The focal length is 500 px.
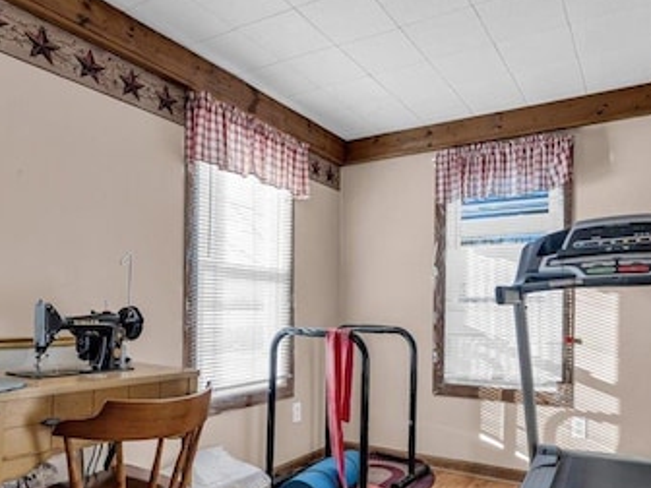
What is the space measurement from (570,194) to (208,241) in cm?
227

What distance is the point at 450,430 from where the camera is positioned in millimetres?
3370

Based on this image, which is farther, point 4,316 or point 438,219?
point 438,219

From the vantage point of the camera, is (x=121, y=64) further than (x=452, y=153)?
No

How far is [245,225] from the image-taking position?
319 cm

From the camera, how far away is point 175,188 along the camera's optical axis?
2744 millimetres

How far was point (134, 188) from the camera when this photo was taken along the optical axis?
100 inches

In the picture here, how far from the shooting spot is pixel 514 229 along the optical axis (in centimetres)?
335

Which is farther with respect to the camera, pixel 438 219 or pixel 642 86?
pixel 438 219

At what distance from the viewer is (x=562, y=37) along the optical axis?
2532mm

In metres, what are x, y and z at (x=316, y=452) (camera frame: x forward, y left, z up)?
(3.59, 0.05, -1.57)

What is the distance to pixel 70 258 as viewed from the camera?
223 cm

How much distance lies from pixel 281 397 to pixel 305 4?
2308 millimetres

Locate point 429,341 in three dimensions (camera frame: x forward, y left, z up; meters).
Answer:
(3.55, -0.78, -0.73)

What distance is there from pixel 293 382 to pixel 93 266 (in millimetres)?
1629

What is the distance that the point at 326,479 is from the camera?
8.66ft

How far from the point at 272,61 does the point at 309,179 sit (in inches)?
35.8

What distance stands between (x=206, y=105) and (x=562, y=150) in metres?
2.16

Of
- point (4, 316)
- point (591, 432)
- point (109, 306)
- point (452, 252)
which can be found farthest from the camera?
point (452, 252)

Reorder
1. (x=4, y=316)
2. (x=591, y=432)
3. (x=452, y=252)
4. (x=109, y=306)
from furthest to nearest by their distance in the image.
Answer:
(x=452, y=252) > (x=591, y=432) > (x=109, y=306) > (x=4, y=316)

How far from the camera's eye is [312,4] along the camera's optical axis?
2.39 metres

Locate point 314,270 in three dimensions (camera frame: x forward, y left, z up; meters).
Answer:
(3.77, 0.06, -0.22)

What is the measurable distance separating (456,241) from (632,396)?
59.9 inches
